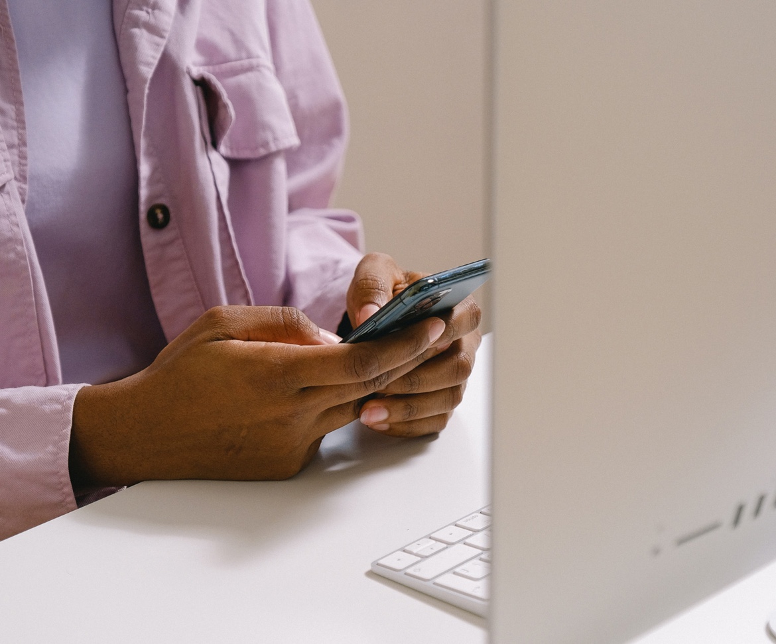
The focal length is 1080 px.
The distance between the lens and the white keyboard seen at [448, 563] is 46.6 centimeters.
